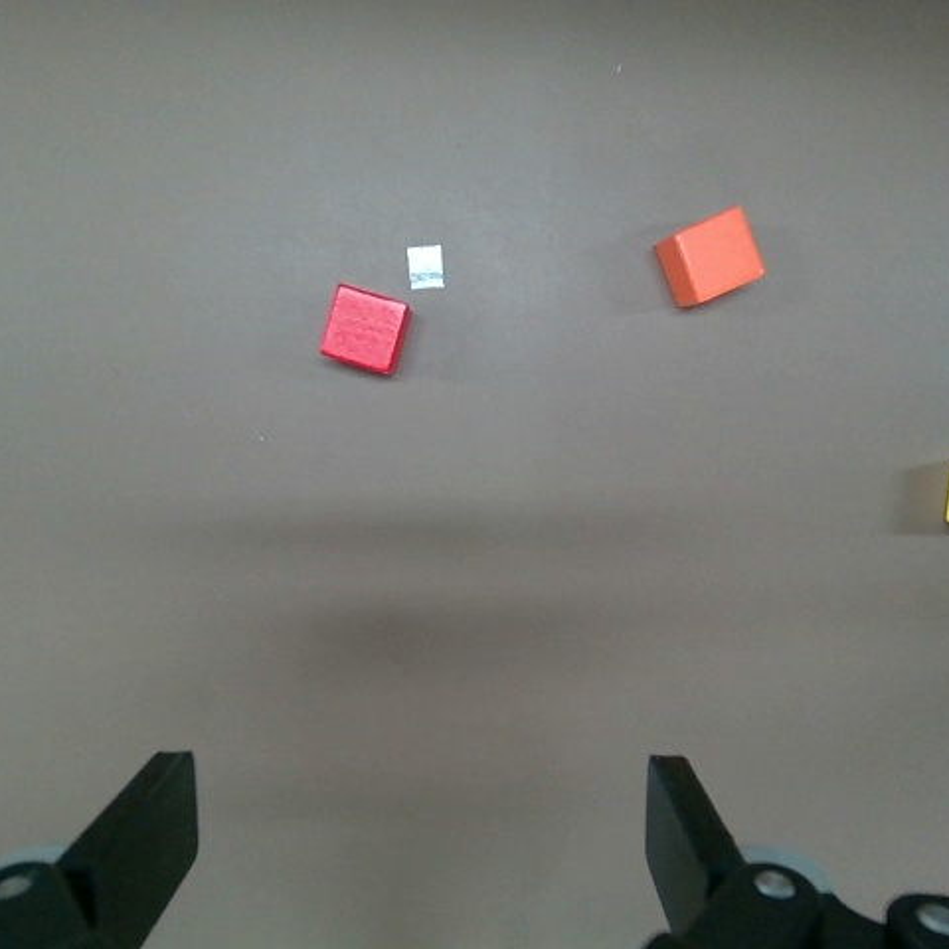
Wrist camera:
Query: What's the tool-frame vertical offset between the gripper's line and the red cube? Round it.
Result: 13 cm up.
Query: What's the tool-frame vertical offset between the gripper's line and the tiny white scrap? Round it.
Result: 18 cm up.
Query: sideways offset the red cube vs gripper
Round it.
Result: 6 cm left.
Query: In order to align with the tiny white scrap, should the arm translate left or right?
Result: Left.
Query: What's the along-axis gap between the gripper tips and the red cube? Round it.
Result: 37 cm.
